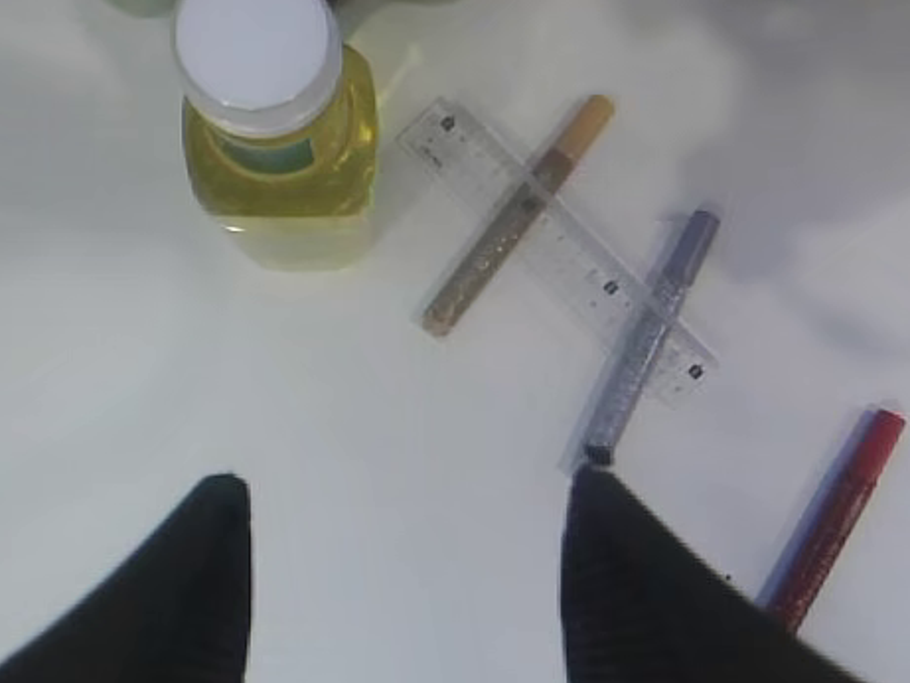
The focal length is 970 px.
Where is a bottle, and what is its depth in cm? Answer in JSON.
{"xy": [279, 97], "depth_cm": 23.0}
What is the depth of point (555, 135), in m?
0.438
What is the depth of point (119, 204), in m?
0.428
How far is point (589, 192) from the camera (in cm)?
43.5
